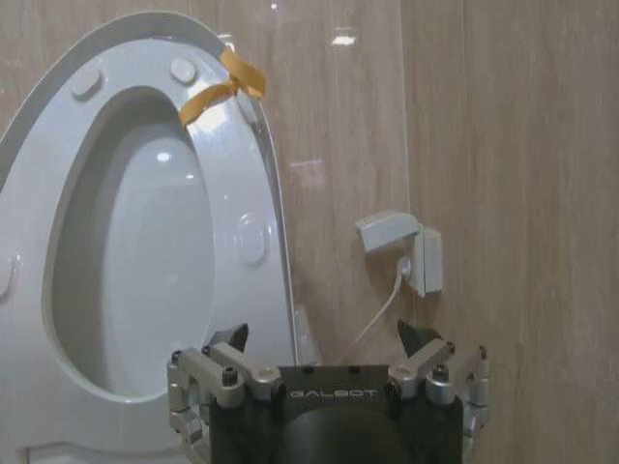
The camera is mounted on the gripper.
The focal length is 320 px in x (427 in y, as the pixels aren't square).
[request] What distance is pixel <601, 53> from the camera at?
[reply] The depth is 0.287 meters.
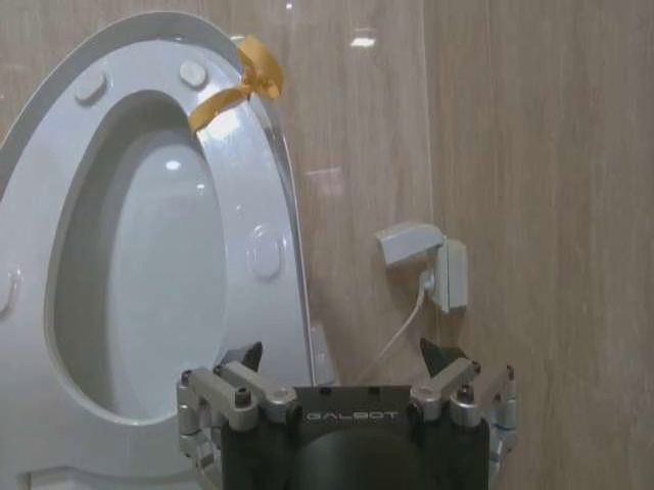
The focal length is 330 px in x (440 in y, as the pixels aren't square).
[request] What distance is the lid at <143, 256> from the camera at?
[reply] The depth is 0.434 meters.
